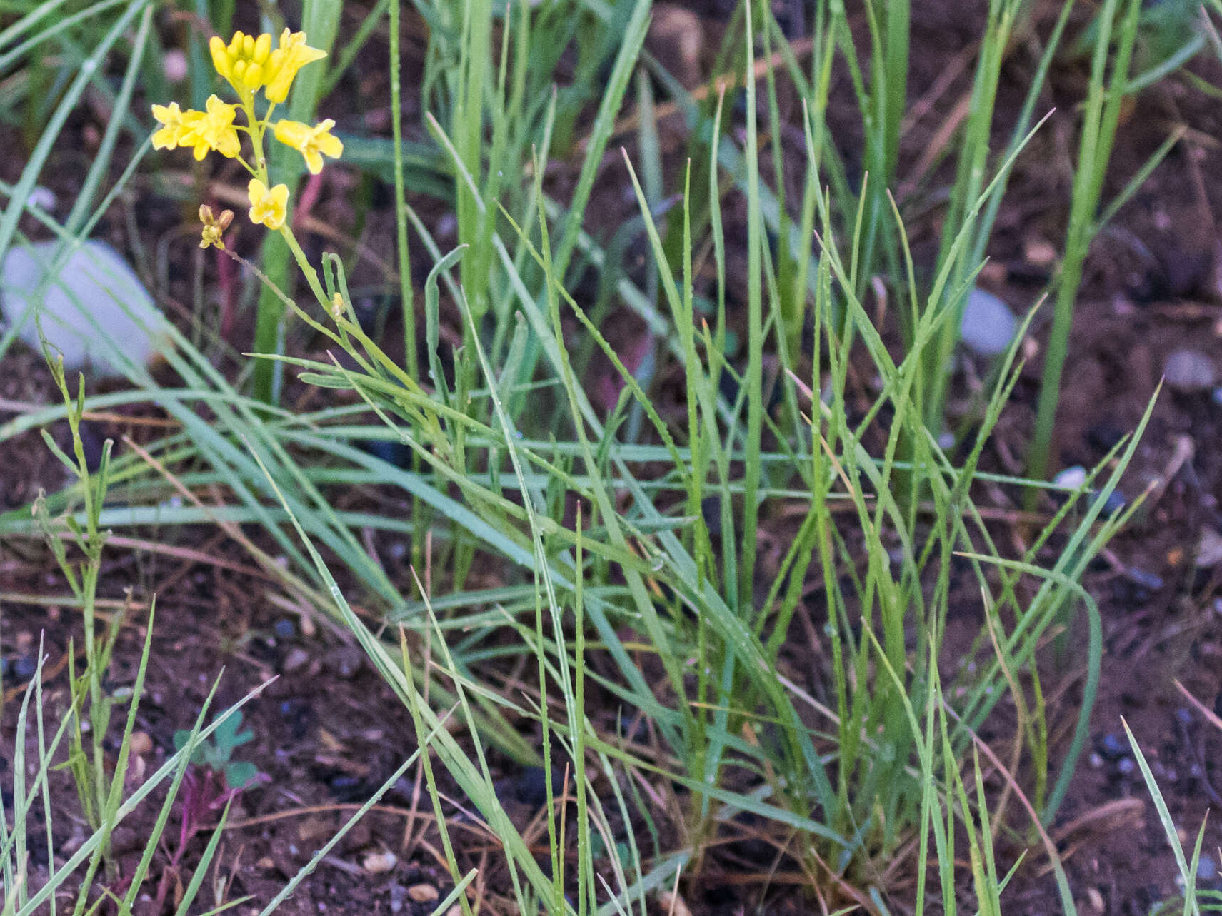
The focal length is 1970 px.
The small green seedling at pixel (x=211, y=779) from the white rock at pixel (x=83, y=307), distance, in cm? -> 13.3 cm
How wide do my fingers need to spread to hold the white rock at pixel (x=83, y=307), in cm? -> 3.3 cm
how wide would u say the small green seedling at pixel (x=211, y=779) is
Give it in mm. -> 18 mm
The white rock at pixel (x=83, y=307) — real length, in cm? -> 5.0 cm
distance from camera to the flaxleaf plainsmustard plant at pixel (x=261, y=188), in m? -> 0.385 m
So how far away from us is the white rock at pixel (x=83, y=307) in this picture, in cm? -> 51.4 cm
